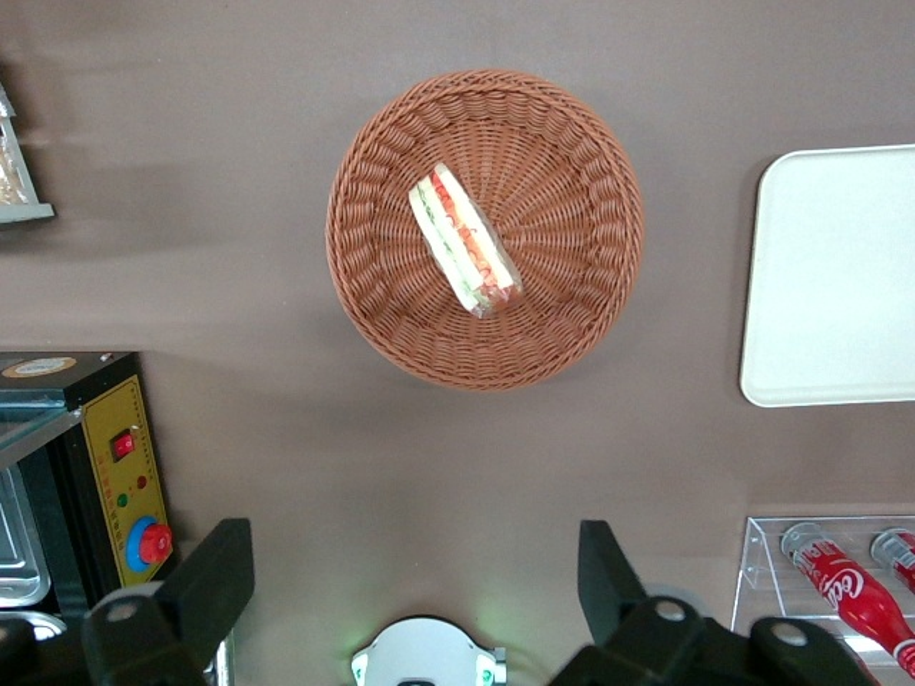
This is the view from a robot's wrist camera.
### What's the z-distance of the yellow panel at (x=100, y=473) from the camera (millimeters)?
540

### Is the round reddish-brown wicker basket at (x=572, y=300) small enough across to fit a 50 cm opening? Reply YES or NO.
YES

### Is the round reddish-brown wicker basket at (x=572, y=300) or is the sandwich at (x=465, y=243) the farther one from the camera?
round reddish-brown wicker basket

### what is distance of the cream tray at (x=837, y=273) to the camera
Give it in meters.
0.567

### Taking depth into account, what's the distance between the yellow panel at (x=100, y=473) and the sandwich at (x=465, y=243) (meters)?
0.421

